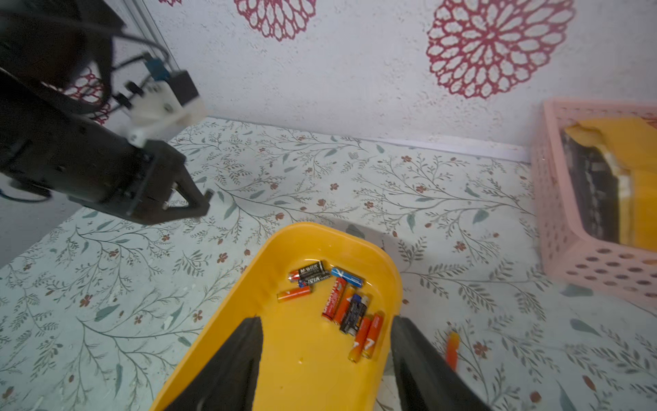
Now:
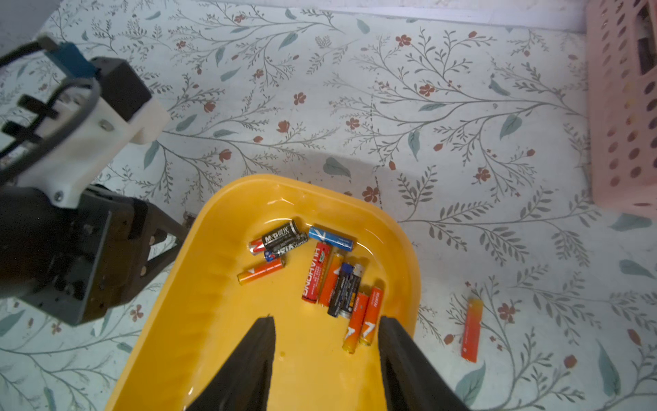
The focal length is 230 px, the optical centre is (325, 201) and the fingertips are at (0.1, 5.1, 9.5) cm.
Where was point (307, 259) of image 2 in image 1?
[328, 288]
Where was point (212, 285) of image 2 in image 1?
[259, 298]
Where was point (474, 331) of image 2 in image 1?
[453, 361]
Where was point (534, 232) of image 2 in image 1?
[500, 290]
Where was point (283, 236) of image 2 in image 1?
[313, 270]
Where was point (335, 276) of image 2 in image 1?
[347, 303]
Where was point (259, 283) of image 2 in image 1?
[292, 302]
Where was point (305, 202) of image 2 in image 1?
[331, 248]
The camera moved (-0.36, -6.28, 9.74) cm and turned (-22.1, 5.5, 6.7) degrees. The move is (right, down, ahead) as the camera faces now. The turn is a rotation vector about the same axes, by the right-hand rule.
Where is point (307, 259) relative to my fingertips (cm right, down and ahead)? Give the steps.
Same point in image 1: (328, 288)
Lens distortion: small
Corrected for the turn = (328, 288) rotated by (22.1, -5.5, -6.7) degrees = (311, 196)
Disparity in y = 196 - 259 = -63 px
Pixels from centre = 196 - 201 = -5 px
Depth = (focal length * move down - pixels from centre * move ahead) / disparity = (230 * (-6.28) - (-5) * 9.74) / (-63) = (-1444.4 - (-48.7)) / (-63) = -1395.7 / (-63) = 22.2 cm
Right of the camera ~ -1.8 cm
Down from the camera ~ 5.2 cm
From the fingertips = (right, down, depth) - fingertips = (-1.8, 5.2, 22.2) - (0.1, 5.1, 9.5) = (-1.9, 0.1, 12.7) cm
Between the fingers? no
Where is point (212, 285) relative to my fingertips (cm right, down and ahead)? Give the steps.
Same point in image 1: (259, 298)
Lens distortion: small
Corrected for the turn = (259, 298) rotated by (22.1, -5.5, -6.7) degrees = (247, 213)
Disparity in y = 213 - 285 = -72 px
Pixels from centre = 213 - 201 = 12 px
Depth = (focal length * move down - pixels from centre * move ahead) / disparity = (230 * (-6.28) - 12 * 9.74) / (-72) = (-1444.4 - 116.88) / (-72) = -1561.28 / (-72) = 21.7 cm
Right of the camera ~ -10.7 cm
Down from the camera ~ 7.4 cm
From the fingertips = (right, down, depth) - fingertips = (-10.7, 7.4, 21.7) - (0.1, 5.1, 9.5) = (-10.8, 2.3, 12.2) cm
Between the fingers? no
